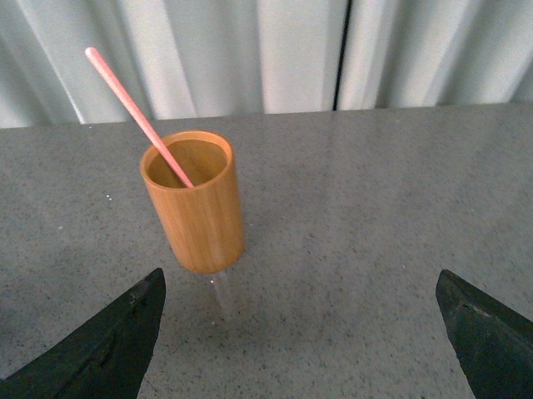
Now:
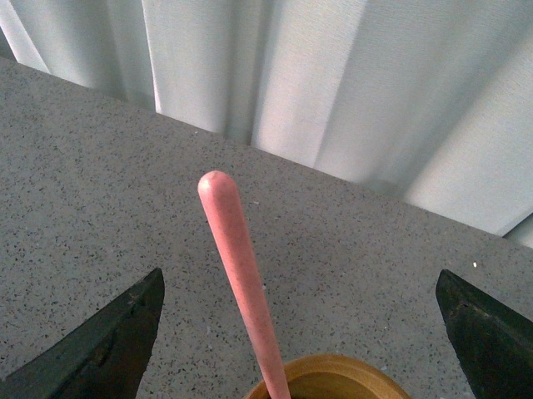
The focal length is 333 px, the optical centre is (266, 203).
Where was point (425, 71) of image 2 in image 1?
[225, 32]
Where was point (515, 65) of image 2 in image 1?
[260, 12]
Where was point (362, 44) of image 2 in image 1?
[181, 27]
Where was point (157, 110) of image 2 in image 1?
[82, 122]
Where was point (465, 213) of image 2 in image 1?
[296, 107]
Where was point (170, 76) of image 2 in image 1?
[81, 92]
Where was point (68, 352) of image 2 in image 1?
on the gripper
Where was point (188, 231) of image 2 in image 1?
[128, 171]
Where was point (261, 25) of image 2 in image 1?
[126, 40]
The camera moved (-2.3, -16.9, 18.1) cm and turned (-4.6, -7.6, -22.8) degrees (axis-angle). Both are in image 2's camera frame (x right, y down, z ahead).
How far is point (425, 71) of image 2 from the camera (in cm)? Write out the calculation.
In image 1: (225, 32)
Lens distortion: small
Corrected for the turn = (225, 32) rotated by (4.6, 7.6, 22.8) degrees = (346, 2)
Shift in x = 346 - 425 = -79 px
Pixels from centre = 346 - 266 = 80 px
Depth = (focal length · move right - pixels from centre · move ahead) / shift = (333 · (-2.3) - 80 · 18.1) / (-79) = (-765.9 - 1448) / (-79) = -2213.9 / (-79) = 28.0 cm
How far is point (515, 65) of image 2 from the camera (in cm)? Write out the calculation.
In image 1: (260, 12)
Lens distortion: small
Corrected for the turn = (260, 12) rotated by (4.6, 7.6, 22.8) degrees = (390, -7)
Shift in x = 390 - 515 = -125 px
Pixels from centre = 390 - 266 = 124 px
Depth = (focal length · move right - pixels from centre · move ahead) / shift = (333 · (-2.3) - 124 · 18.1) / (-125) = (-765.9 - 2244.4) / (-125) = -3010.3 / (-125) = 24.1 cm
